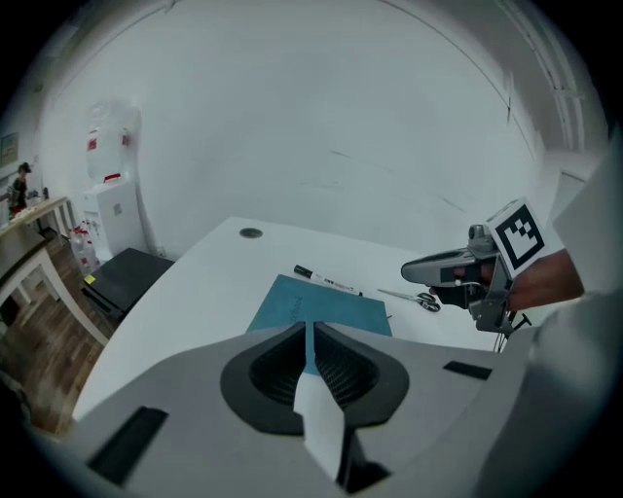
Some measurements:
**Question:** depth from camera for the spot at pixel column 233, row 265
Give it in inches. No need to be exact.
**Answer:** Around 11 inches.

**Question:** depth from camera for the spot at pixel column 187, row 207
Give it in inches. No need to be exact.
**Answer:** Around 25 inches.

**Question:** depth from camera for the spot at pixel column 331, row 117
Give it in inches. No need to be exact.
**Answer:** Around 20 inches.

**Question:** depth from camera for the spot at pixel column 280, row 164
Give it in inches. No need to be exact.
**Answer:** Around 23 inches.

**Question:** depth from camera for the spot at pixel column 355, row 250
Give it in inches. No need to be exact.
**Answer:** Around 19 inches.

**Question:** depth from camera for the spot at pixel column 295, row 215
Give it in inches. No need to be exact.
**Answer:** Around 28 inches.

